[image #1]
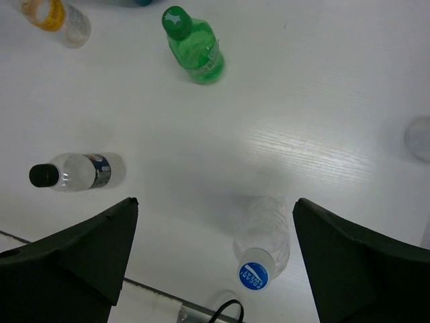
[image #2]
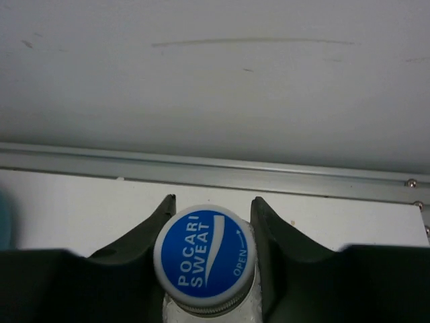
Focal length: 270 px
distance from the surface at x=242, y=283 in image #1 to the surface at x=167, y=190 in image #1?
It comes to 0.262 m.

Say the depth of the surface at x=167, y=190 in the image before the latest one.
The depth is 0.457 m.

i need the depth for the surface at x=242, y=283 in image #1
Around 0.227 m.

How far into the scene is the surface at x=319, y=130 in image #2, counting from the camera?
0.300 m or so.

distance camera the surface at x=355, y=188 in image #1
Its depth is about 0.396 m.

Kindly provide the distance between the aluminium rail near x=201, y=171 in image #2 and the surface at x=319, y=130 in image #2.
approx 0.148 m

